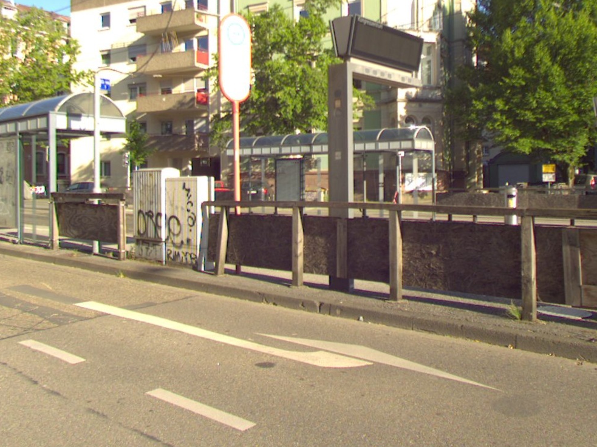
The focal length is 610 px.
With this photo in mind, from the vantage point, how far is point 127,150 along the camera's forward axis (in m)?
38.7

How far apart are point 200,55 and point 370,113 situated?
12671mm

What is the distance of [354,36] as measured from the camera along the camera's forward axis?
23.2 feet

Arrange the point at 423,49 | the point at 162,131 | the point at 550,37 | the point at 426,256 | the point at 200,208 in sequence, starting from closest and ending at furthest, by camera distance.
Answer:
the point at 426,256
the point at 423,49
the point at 200,208
the point at 550,37
the point at 162,131

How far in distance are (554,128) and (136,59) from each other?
2898 centimetres

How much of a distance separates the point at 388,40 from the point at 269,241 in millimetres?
2917

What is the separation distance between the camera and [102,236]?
1035 centimetres

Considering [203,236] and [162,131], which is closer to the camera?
[203,236]

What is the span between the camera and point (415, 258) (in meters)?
6.40

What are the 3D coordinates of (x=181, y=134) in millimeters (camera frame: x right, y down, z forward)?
(-8163, -6049, 42198)

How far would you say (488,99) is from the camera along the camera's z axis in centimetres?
3022

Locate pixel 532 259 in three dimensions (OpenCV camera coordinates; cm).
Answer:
(211, 32, 552)

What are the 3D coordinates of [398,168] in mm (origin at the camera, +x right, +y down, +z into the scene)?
(3351, -1807, 20168)

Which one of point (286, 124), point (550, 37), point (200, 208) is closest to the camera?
point (200, 208)

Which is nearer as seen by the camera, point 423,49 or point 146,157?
point 423,49

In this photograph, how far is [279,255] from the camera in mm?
7708

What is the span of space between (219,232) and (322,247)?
1.86 meters

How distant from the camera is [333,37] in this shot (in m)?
7.09

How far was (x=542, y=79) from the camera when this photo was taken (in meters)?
28.0

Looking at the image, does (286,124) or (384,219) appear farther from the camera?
(286,124)

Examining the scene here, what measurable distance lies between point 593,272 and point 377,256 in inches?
88.6

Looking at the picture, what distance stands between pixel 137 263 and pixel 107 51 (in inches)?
1564

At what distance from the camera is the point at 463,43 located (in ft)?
130
